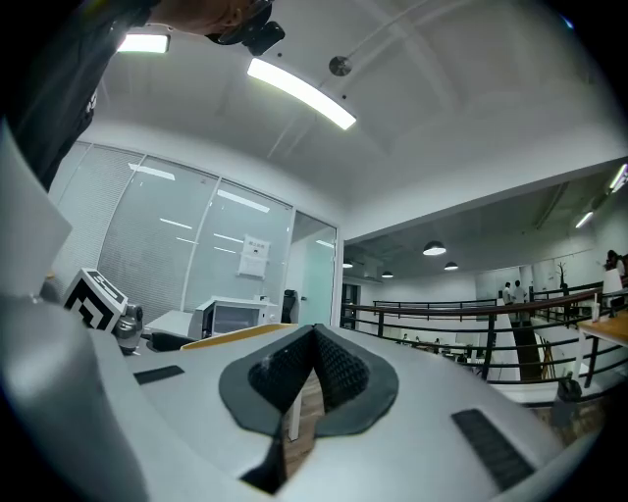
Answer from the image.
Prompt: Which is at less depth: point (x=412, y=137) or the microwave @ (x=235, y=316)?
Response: microwave @ (x=235, y=316)

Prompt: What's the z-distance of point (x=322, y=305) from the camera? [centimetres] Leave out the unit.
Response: 237.6

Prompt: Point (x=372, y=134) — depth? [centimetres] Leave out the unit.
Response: 197.5

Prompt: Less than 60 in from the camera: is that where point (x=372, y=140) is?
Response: No

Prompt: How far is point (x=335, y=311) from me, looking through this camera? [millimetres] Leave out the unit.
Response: 2257

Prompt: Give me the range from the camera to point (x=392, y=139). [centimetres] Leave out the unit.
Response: 205.0

